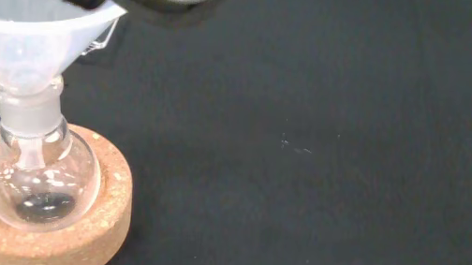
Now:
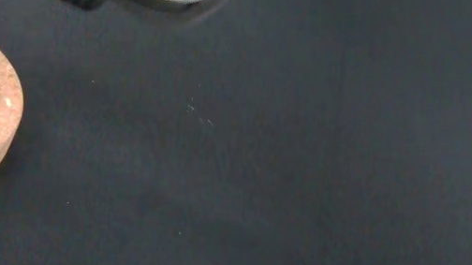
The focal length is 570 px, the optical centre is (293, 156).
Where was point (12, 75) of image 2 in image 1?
[115, 152]
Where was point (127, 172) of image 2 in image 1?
[241, 216]
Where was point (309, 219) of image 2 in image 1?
[435, 217]
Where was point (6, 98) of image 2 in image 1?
[114, 173]
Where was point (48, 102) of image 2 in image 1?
[155, 172]
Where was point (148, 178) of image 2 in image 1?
[262, 216]
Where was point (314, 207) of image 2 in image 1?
[437, 204]
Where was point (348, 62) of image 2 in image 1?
[430, 57]
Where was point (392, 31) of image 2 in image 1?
[467, 15]
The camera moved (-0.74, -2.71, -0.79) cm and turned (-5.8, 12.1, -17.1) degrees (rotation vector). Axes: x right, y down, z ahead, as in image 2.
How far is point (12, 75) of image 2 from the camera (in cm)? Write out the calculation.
Match in image 1: (115, 152)
Lens distortion: small
Corrected for the turn = (115, 152) rotated by (5.8, -12.1, 17.1) degrees = (-10, 14)
Shift in y = 14 - 75 = -61 px
Pixels from centre = 14 - 156 = -142 px
Depth = (focal length * move down - pixels from centre * move ahead) / shift = (570 * (-2.71) - (-142) * (-0.79)) / (-61) = (-1544.7 - 112.18) / (-61) = -1656.88 / (-61) = 27.2 cm
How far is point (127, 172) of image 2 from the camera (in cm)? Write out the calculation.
Match in image 1: (241, 216)
Lens distortion: small
Corrected for the turn = (241, 216) rotated by (5.8, -12.1, 17.1) degrees = (110, 123)
Shift in y = 123 - 172 = -49 px
Pixels from centre = 123 - 156 = -33 px
Depth = (focal length * move down - pixels from centre * move ahead) / shift = (570 * (-2.71) - (-33) * (-0.79)) / (-49) = (-1544.7 - 26.07) / (-49) = -1570.77 / (-49) = 32.1 cm
